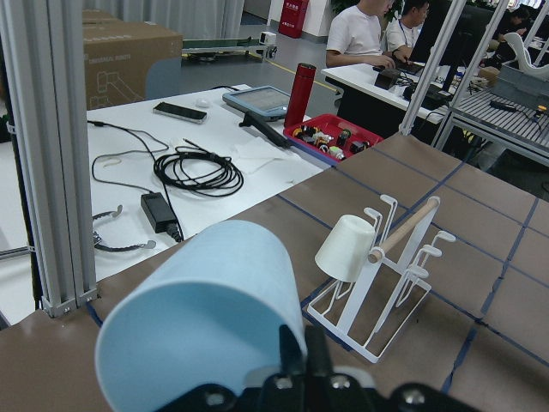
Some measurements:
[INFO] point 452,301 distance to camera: 29 inches
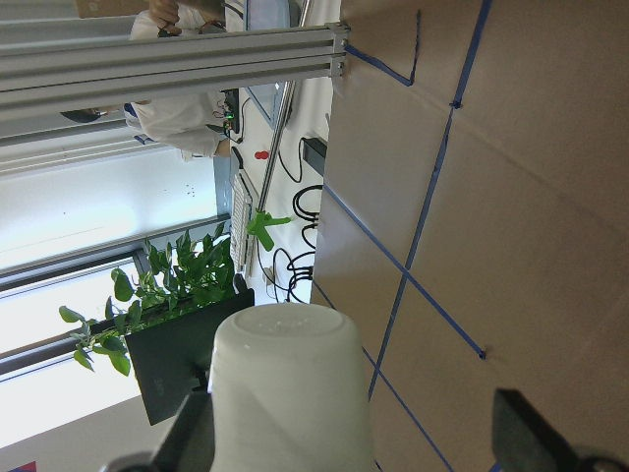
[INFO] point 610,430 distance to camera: 17 inches
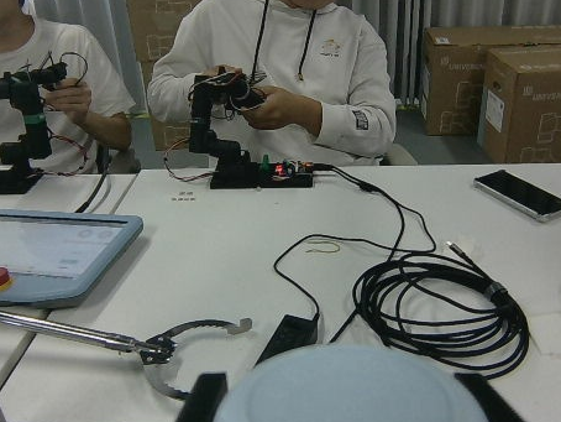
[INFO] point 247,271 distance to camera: 34 inches
